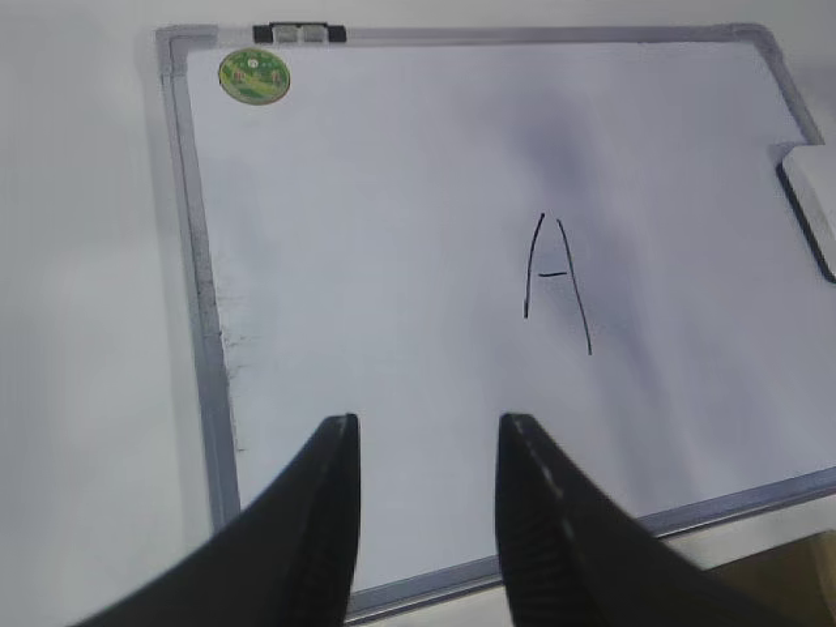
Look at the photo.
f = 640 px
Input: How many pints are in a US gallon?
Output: 8 pints
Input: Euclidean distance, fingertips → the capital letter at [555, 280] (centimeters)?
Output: around 40.7cm
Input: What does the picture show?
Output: A whiteboard with a grey frame has a black letter A drawn on it, a round green sticker or magnet near its top left corner, and two dark gripper fingers in front.
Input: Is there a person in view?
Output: No
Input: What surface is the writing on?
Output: A whiteboard
